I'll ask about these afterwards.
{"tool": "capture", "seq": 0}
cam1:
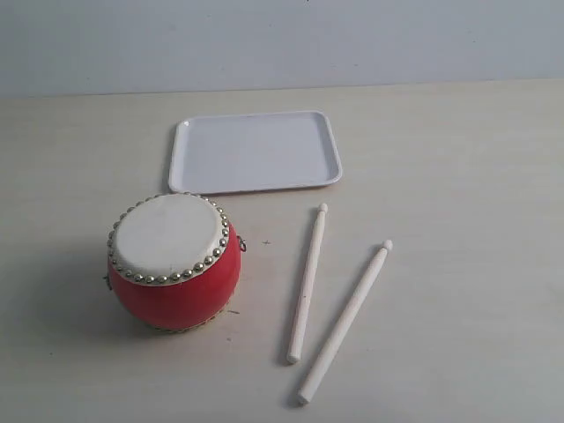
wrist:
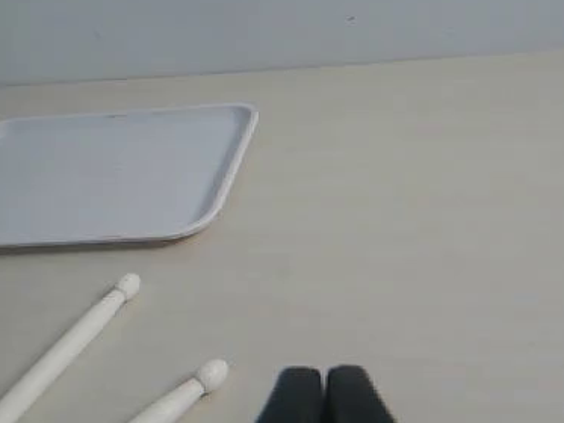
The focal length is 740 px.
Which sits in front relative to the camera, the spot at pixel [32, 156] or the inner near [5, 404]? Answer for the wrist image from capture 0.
inner near [5, 404]
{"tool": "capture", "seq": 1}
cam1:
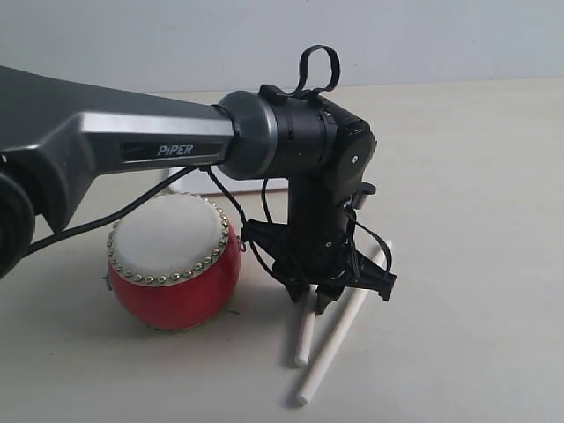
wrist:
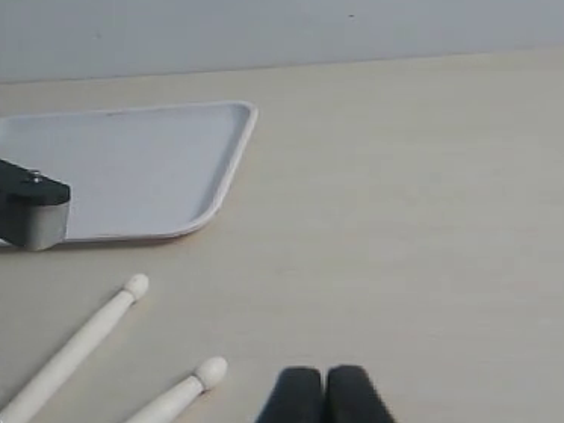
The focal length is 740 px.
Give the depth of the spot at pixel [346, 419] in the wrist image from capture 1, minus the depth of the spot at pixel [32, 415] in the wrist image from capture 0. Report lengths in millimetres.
-291
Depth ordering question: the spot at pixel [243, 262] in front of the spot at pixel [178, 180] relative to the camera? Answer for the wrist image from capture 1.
Yes.
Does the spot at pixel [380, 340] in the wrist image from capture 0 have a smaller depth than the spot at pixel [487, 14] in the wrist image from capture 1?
Yes.
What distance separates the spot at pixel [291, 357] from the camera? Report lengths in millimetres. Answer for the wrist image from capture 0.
390
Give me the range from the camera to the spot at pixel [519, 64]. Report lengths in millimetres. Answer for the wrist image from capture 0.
643
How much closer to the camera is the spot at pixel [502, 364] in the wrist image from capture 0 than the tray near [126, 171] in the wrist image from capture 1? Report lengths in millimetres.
225
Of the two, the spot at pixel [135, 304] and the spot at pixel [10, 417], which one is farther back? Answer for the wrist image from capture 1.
spot at pixel [135, 304]
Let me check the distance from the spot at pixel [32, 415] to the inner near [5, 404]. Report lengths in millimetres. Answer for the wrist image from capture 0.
19
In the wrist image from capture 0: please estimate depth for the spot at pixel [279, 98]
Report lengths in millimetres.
664
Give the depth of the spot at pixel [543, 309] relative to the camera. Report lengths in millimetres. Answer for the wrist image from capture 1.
385
